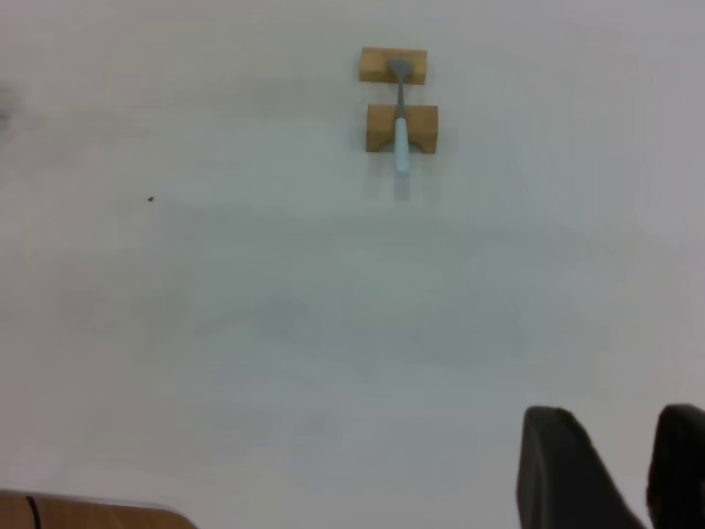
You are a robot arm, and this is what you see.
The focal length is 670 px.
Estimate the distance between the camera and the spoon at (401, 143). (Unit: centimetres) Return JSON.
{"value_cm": 55.6}
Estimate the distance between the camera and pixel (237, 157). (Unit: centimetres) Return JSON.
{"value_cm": 57.6}
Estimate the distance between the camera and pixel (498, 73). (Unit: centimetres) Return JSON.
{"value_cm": 62.9}
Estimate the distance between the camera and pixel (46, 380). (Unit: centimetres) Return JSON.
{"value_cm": 47.6}
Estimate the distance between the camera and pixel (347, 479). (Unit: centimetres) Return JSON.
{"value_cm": 44.5}
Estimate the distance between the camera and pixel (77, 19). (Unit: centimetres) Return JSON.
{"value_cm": 65.5}
